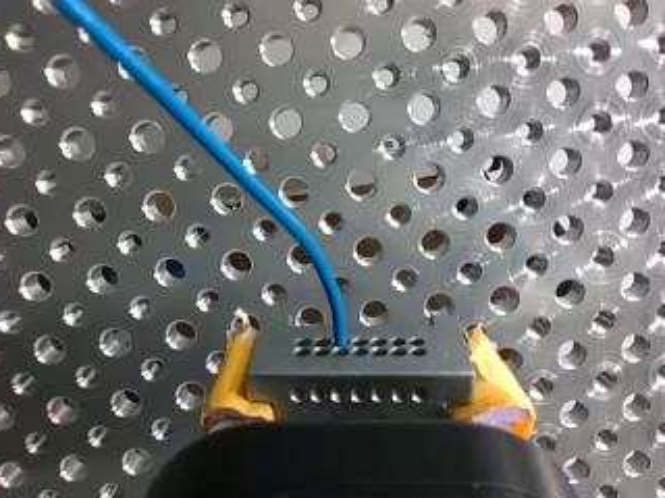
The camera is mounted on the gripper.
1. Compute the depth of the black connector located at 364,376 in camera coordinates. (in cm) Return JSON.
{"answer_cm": 11.5}
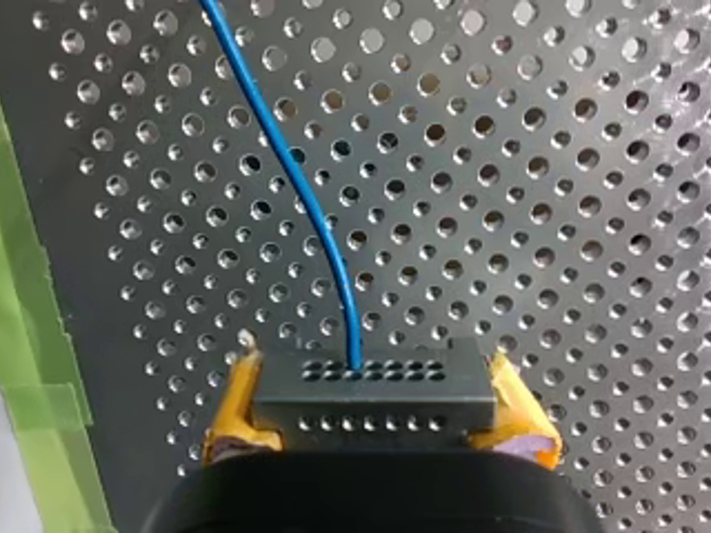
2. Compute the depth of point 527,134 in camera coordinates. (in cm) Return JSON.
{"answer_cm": 27.8}
